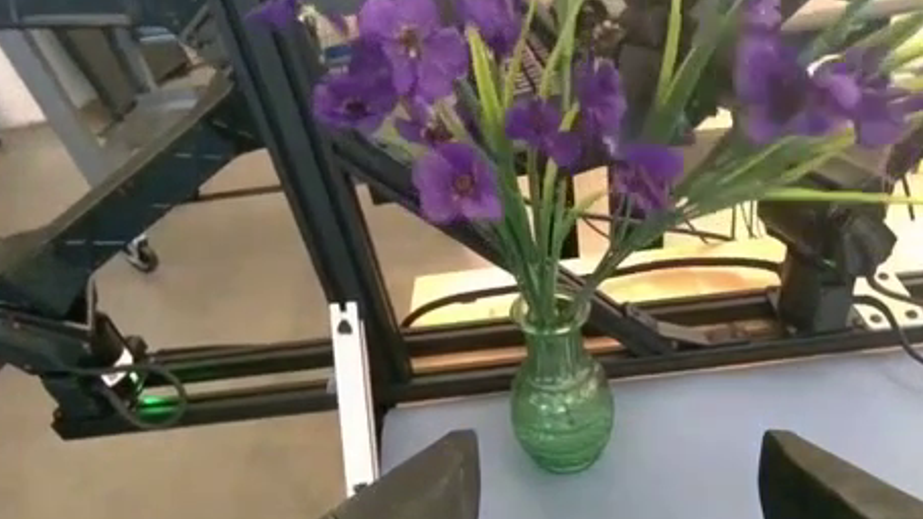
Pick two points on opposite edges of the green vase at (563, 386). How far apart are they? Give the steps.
Real span ~ 6.3 cm
Edge pixels: (514, 386), (607, 386)
Span in pixels = 607 - 514 = 93 px
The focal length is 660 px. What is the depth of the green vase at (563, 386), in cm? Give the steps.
Distance from the camera = focal length * real span / span in pixels = 660 * 6.3 / 93 = 44.7 cm
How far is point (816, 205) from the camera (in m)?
0.47
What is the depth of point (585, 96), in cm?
25.8
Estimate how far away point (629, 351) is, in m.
0.54
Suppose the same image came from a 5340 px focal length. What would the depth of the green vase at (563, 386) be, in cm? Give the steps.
Distance from the camera = focal length * real span / span in pixels = 5340 * 6.3 / 93 = 361.7 cm
